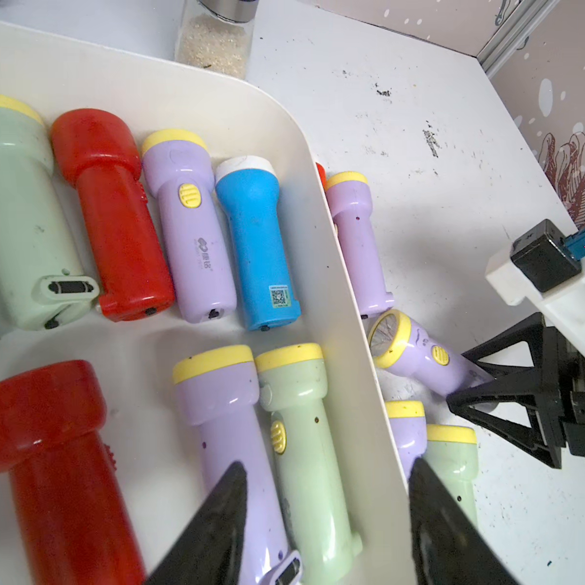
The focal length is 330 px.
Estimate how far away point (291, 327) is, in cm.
25.4
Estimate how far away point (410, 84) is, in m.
0.505
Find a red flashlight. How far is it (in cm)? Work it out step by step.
Pixel: (92, 141)
Edges: (83, 109), (145, 316)
Size in pixels = √((145 − 83)² + (316 − 109)²) = 216 px
Physical size ≈ 12.5 cm
Distance = focal length × physical size / size in pixels = 330 × 12.5 / 216 = 19.1 cm
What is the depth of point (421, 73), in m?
0.537
